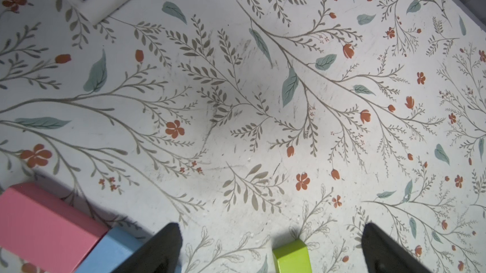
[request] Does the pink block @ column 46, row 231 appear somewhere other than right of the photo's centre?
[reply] yes
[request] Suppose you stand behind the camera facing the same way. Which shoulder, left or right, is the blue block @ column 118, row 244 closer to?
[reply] left
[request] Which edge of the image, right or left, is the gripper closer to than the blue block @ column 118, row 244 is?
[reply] right
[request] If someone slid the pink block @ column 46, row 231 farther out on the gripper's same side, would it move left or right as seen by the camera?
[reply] left
